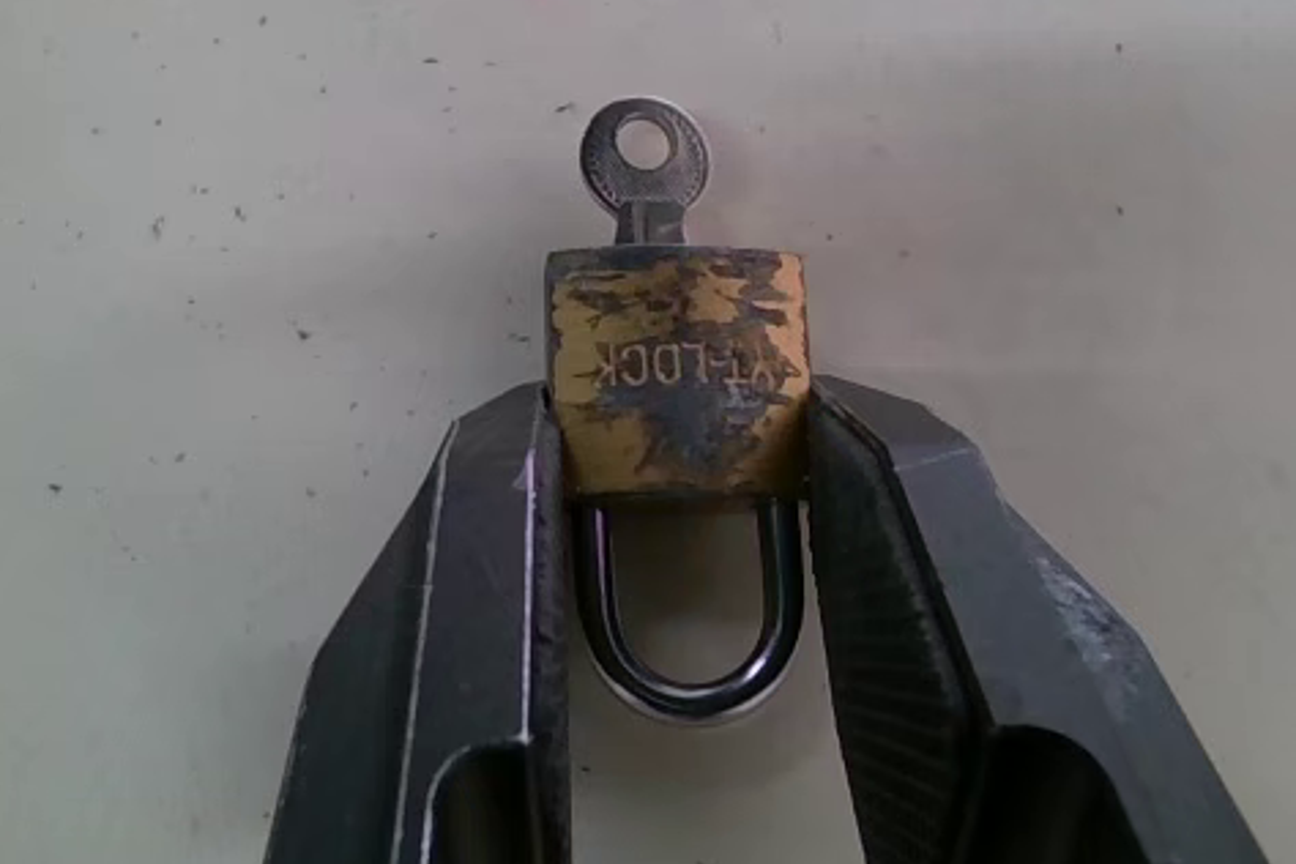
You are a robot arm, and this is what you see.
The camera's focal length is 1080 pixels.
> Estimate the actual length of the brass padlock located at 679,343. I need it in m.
0.056 m.
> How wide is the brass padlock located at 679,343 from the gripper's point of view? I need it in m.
0.021 m.
